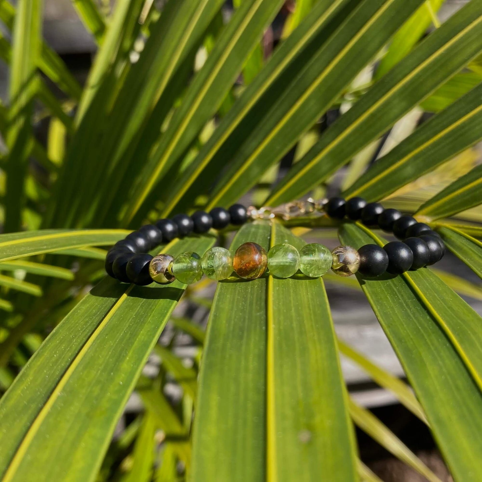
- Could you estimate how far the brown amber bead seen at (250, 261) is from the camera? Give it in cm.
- About 7.7 centimetres.
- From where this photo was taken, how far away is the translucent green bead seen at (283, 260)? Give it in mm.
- About 77 millimetres.
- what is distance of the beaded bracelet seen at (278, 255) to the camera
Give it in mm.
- About 78 millimetres.
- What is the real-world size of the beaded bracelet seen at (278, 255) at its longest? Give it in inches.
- About 2.4 inches.
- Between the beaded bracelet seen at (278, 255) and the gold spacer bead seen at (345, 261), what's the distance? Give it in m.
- About 0.013 metres.
